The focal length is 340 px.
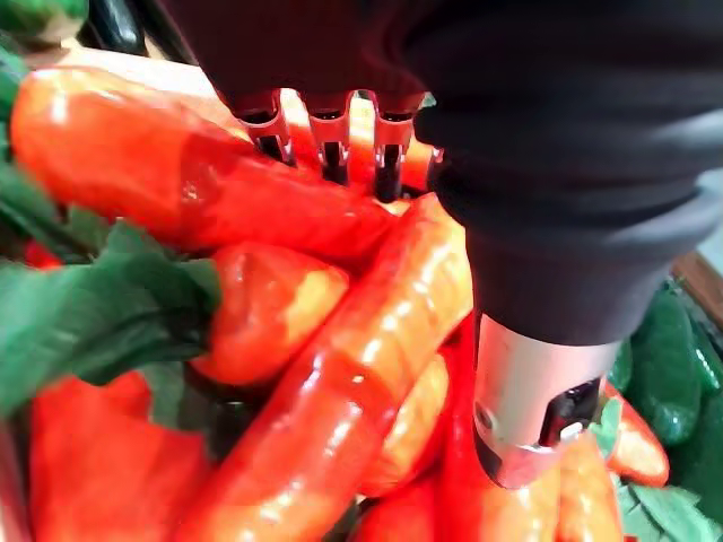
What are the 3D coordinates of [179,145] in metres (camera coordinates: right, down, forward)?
(-0.056, -0.040, 0.100)

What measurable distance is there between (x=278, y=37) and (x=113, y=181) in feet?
0.211

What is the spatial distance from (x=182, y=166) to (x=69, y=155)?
0.028 meters

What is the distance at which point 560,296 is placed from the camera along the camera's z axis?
0.062 m

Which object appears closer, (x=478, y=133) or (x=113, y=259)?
(x=478, y=133)

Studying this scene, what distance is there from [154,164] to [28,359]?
0.191 ft

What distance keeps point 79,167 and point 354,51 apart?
8.3 cm

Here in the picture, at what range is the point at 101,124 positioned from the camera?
0.312ft

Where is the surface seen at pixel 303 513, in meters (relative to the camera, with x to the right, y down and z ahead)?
(-0.016, 0.057, 0.084)

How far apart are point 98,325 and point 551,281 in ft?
0.338

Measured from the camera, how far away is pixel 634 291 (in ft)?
0.200

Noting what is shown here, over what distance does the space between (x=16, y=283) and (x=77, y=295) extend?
0.059ft

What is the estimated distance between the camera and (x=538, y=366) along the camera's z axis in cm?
7.1

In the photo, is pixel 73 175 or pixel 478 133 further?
pixel 73 175

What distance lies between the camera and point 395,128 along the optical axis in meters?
0.107

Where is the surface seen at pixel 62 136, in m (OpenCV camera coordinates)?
(-0.084, -0.039, 0.092)

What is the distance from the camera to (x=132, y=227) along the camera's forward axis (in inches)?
3.78

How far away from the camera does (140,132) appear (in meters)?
0.098

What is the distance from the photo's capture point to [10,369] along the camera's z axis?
8.0 centimetres

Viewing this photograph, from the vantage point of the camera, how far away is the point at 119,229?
0.308 feet

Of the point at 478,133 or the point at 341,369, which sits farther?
the point at 341,369
